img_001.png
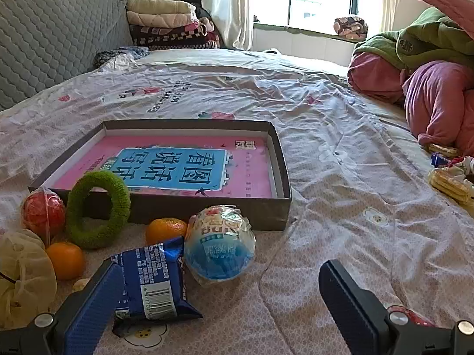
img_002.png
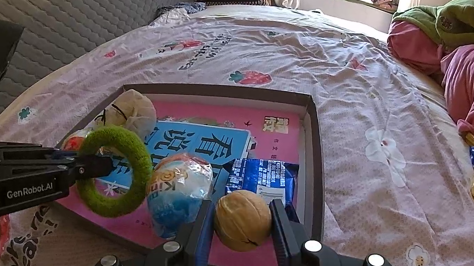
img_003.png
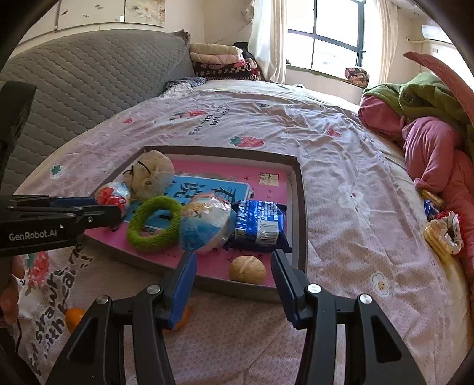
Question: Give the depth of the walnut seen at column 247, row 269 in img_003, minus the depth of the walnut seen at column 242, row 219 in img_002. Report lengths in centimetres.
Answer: 4.1 cm

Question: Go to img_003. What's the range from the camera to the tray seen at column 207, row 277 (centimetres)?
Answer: 13.7 cm

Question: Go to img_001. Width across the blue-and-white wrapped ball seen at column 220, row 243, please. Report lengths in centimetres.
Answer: 5.3 cm

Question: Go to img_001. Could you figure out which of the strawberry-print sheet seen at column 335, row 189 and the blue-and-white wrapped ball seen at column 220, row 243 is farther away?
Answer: the strawberry-print sheet

